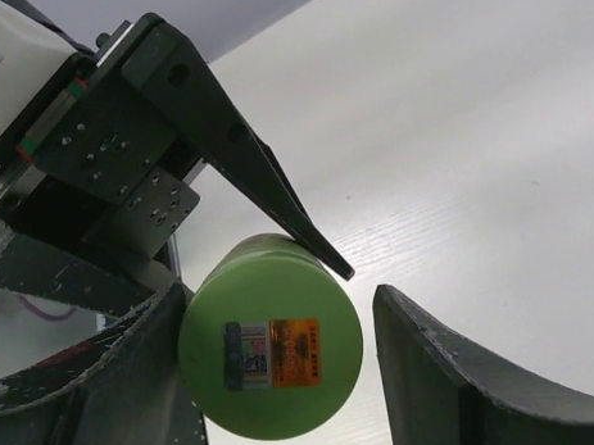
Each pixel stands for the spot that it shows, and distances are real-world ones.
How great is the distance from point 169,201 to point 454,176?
33.8cm

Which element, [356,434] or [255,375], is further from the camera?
[356,434]

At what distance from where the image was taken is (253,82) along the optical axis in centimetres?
65.3

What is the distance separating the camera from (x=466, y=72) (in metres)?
0.519

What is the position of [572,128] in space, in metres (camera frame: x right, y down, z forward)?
(0.248, -0.084, 0.450)

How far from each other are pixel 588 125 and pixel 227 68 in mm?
444

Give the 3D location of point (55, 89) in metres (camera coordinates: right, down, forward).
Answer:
(-0.075, -0.042, 0.156)

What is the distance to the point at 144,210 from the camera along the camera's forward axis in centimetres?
20.9

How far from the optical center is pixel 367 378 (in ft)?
1.483

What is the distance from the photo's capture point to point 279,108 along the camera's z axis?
24.26 inches

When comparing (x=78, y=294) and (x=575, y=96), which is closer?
(x=78, y=294)

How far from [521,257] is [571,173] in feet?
0.283

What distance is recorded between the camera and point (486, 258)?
443 millimetres

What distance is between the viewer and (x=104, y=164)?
173 millimetres

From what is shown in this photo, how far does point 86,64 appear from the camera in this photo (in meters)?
0.159

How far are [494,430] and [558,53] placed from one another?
1.678ft

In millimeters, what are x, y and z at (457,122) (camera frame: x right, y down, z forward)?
(160, -100, 503)

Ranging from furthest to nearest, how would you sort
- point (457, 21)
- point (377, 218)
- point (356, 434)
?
point (457, 21) > point (377, 218) > point (356, 434)

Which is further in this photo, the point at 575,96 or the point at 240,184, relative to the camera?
the point at 575,96

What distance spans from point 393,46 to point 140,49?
0.473 m

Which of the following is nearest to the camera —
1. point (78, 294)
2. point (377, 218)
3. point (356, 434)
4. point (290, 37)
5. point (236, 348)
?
point (236, 348)

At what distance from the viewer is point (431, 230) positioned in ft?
1.558

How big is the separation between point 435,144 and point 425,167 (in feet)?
0.087
